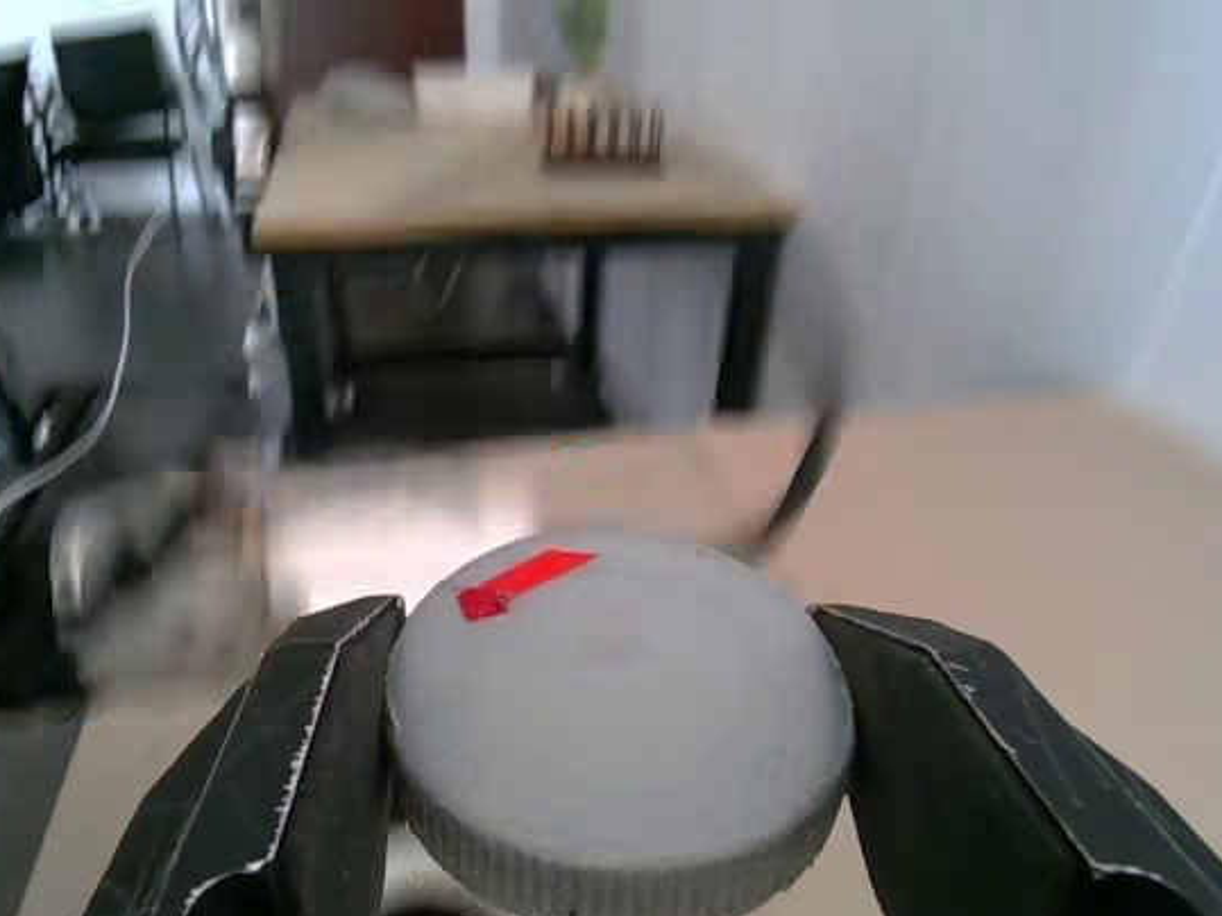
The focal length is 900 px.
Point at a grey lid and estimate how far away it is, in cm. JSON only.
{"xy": [624, 749], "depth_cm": 8.4}
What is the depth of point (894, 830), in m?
0.081
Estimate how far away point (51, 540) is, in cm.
27.4
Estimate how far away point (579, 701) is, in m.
0.088
